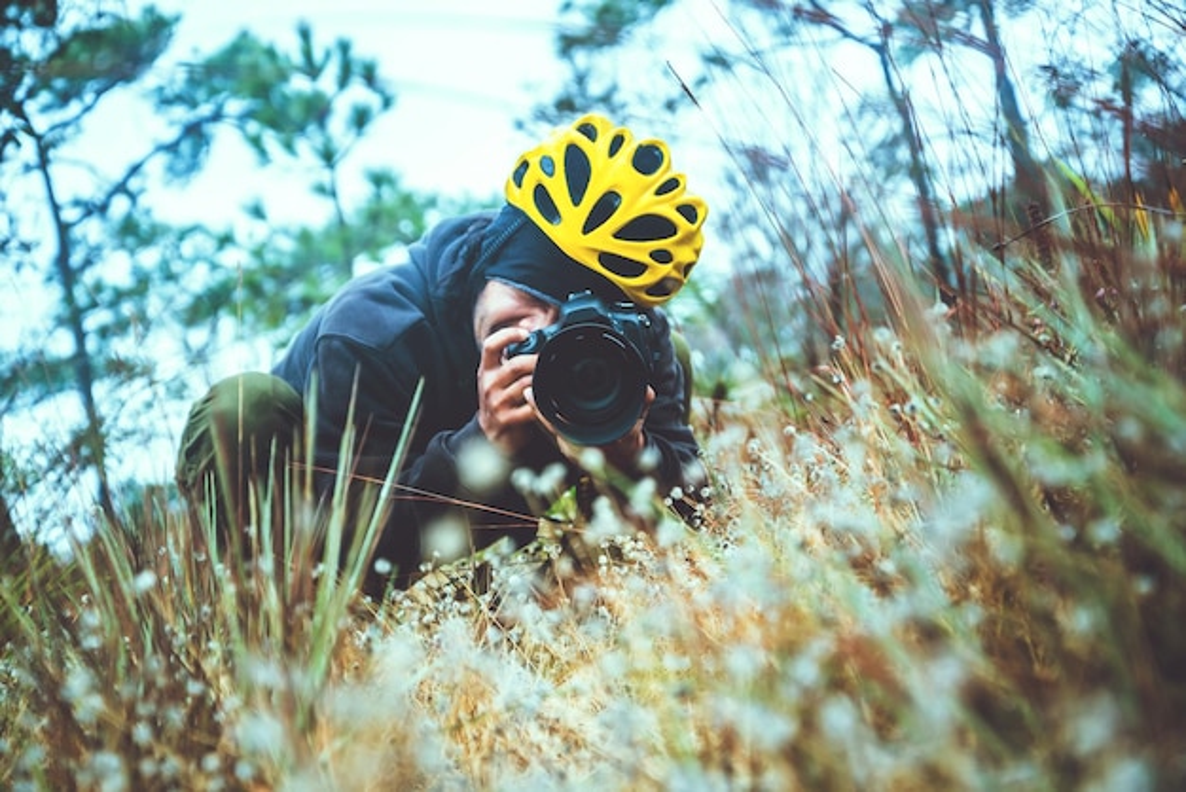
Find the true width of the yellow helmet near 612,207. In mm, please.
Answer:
223 millimeters
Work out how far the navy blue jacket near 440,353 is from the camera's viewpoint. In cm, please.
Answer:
152 centimeters
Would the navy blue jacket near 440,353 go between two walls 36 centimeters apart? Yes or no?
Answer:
No
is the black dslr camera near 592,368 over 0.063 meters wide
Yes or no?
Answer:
Yes
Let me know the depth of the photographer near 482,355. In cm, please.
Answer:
138 centimeters
